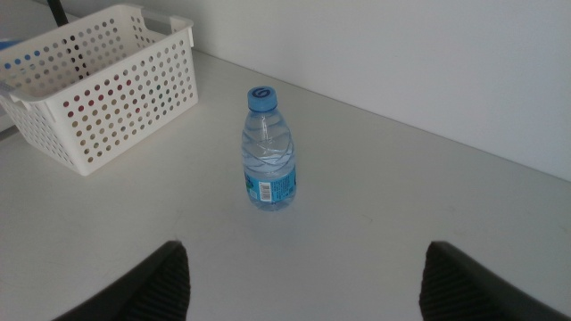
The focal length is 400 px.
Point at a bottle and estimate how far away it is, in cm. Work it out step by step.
Position in the image: (268, 154)
Edges: (242, 148), (294, 148)
Span in the image = 294 - 242 = 52 px
Physical span ~ 6.3 cm
Distance = focal length * physical span / span in the image = 400 * 6.3 / 52 = 48.5 cm
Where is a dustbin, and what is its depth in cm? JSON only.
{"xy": [99, 89], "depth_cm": 53.9}
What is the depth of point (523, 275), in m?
0.44
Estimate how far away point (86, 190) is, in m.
0.57
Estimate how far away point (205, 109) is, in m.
0.72
